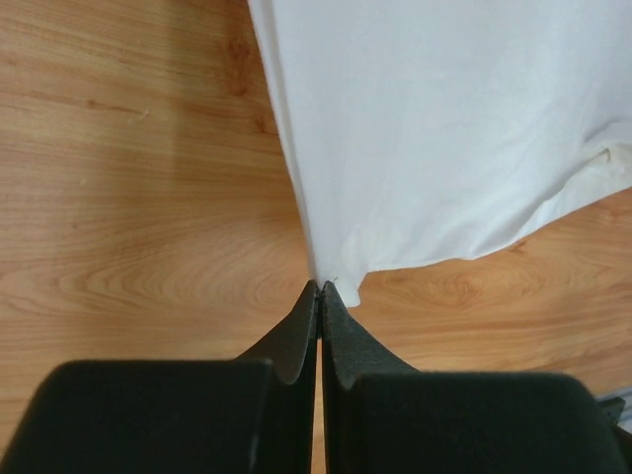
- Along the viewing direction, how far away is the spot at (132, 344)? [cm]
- roughly 19.9 cm
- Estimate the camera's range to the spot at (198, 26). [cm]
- roughly 17.3 cm
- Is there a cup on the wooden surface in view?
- No, there isn't one.
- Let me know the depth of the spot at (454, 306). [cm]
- roughly 32.0 cm
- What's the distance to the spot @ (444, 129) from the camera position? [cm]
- roughly 23.7 cm
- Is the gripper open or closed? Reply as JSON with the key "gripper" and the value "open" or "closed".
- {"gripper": "closed"}
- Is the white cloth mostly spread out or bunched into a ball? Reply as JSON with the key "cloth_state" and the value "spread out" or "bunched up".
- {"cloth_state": "spread out"}
